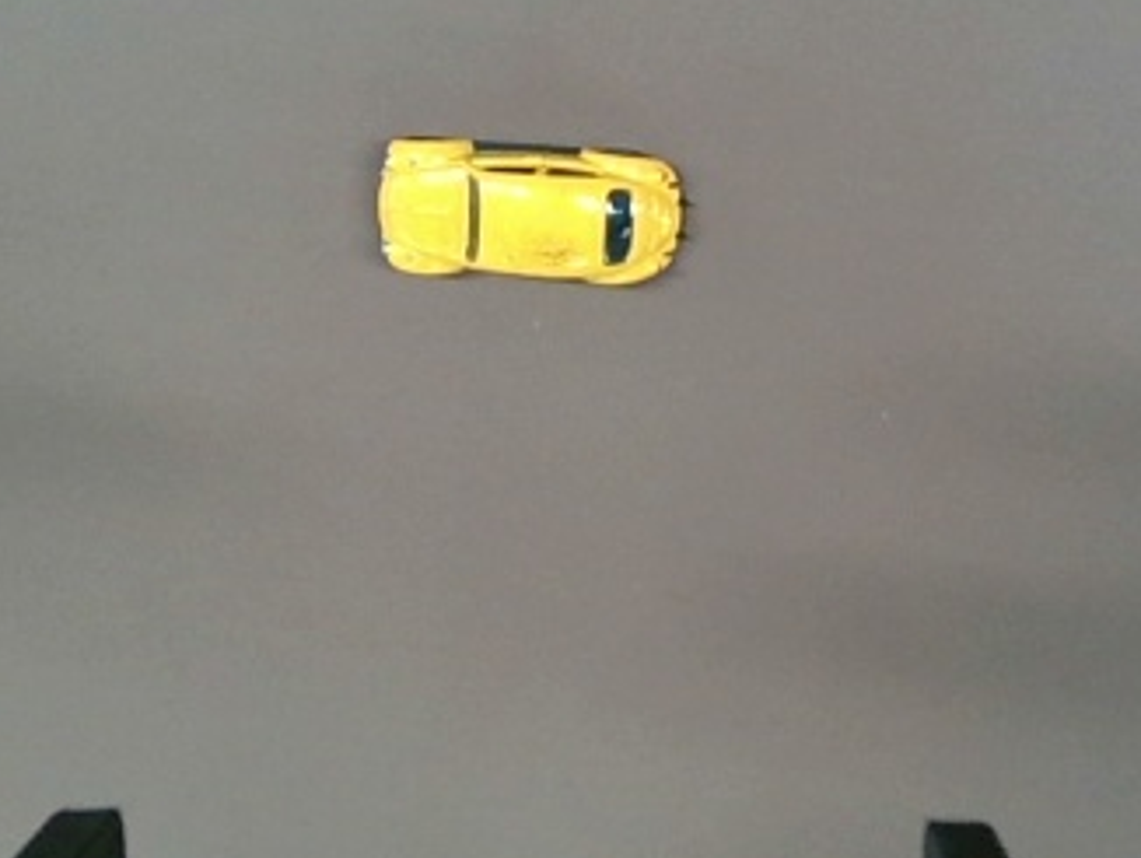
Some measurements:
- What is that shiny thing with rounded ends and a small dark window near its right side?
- It's a toy car.
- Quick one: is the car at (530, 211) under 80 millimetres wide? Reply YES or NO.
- YES
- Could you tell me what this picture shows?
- A yellow toy car sits on a plain grey surface, seen from above, with two dark gripper tips at the bottom edge.
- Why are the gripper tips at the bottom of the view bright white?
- They're actually black.
